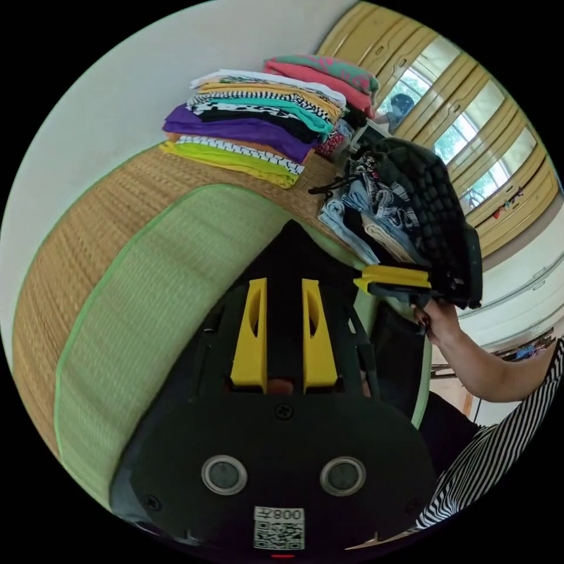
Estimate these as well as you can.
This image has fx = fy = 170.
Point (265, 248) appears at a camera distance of 24.0 centimeters.
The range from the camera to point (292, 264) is 24.3 centimeters.
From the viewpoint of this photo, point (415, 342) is 26.9 centimeters away.
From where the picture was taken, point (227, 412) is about 4.6 centimeters away.
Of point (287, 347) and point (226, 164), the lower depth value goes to point (287, 347).
